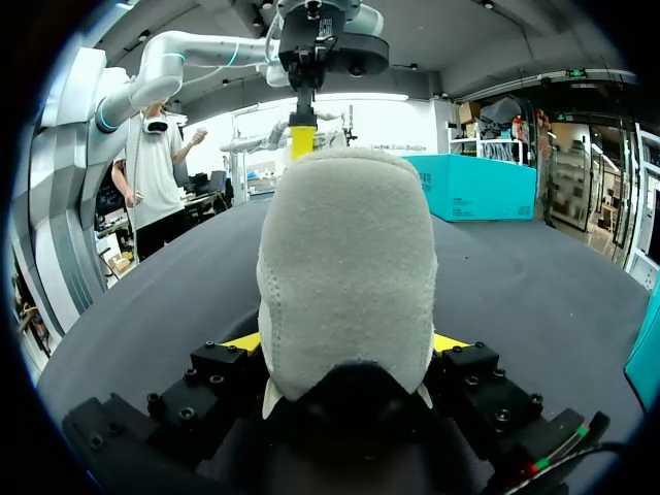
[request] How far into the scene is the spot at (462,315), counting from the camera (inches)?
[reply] 6.2
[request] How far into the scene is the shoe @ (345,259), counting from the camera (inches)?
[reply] 2.5
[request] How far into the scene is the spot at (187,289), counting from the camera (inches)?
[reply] 8.5
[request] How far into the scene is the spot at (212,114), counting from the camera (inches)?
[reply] 138.1
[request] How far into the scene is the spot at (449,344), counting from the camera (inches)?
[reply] 3.5
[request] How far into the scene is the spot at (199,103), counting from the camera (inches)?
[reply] 129.5
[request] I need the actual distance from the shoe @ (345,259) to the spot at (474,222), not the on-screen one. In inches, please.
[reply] 17.3
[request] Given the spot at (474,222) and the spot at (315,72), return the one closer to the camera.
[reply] spot at (315,72)
